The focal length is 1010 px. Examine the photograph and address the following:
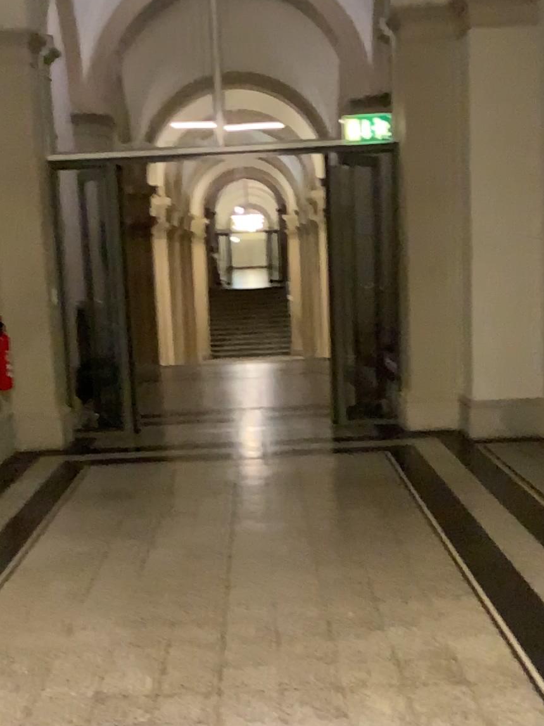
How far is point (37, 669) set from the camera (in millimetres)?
3438

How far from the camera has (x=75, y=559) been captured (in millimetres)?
4623

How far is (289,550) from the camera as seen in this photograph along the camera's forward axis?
470 centimetres

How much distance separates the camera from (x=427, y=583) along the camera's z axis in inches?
165

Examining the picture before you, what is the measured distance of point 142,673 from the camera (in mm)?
3386

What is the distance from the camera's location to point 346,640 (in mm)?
3616

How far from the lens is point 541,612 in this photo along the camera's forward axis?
3.79m
